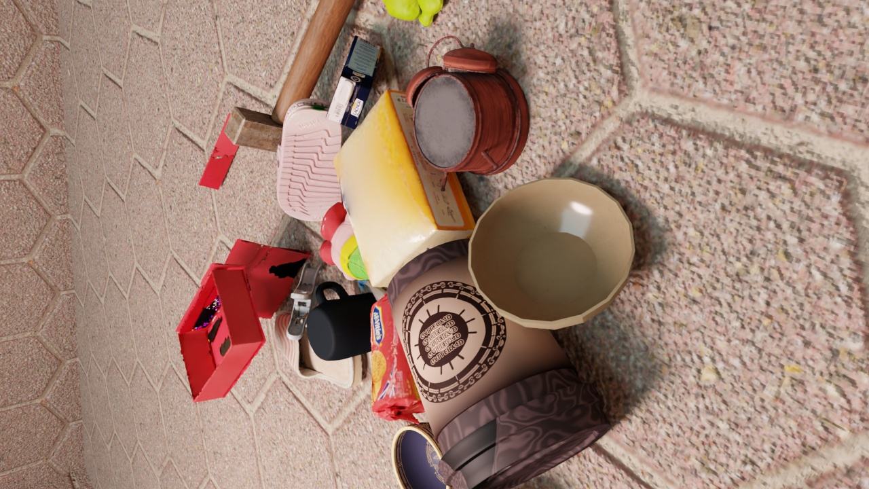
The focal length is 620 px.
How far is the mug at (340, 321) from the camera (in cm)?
90.0
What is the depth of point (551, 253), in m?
0.57
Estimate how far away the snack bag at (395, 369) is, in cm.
78.7
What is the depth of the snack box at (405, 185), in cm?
75.9
